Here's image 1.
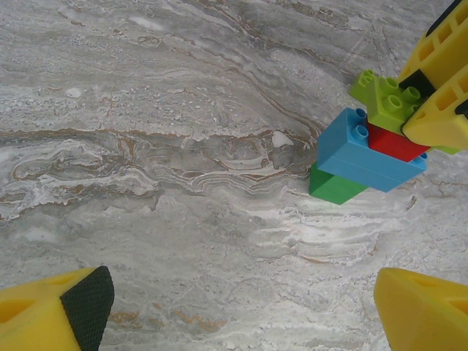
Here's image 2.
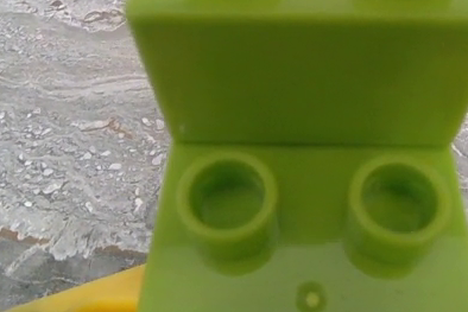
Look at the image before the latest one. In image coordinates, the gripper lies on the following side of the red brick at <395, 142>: left.
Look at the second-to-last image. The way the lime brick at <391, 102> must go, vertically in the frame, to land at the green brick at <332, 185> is down.
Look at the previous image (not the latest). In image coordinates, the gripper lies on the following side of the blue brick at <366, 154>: left.
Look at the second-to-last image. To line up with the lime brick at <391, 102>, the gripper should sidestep right.
